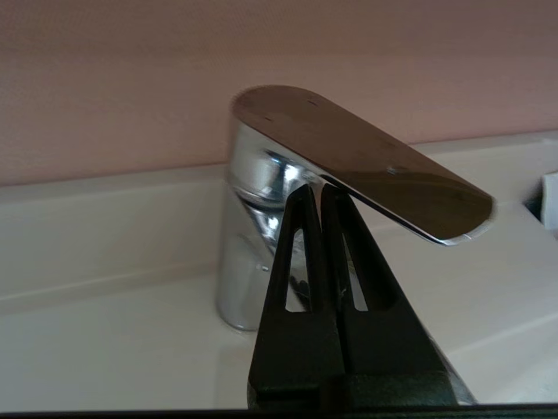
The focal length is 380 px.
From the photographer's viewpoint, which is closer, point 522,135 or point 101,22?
point 101,22

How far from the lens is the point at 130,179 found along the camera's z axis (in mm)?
251

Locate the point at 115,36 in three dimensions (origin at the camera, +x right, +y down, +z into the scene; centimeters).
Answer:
(-8.4, -8.9, 19.6)

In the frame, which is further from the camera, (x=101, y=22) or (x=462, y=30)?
(x=462, y=30)

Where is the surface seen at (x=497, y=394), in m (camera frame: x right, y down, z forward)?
(0.185, 0.156, 0.311)

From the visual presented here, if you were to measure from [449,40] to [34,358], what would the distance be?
34.9 centimetres

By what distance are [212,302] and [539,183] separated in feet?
1.163

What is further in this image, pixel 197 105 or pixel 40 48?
pixel 197 105

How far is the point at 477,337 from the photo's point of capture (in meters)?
0.285

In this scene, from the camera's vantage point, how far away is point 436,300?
304 millimetres

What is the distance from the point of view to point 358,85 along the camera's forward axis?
26.2 cm

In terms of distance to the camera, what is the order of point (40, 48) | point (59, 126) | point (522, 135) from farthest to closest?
point (522, 135)
point (59, 126)
point (40, 48)

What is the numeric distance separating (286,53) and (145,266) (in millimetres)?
187

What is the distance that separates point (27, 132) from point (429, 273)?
1.014ft

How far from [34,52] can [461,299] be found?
0.334 meters

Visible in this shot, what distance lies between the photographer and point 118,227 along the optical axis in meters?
0.263

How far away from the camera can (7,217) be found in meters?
0.234

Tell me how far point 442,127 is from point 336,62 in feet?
0.407

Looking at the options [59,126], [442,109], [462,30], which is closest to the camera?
[59,126]

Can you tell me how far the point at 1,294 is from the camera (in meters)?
0.270

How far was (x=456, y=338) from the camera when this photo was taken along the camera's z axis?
0.281 meters

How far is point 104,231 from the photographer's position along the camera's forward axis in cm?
26.3

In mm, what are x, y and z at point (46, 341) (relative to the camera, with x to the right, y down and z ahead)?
(-157, 89, 253)
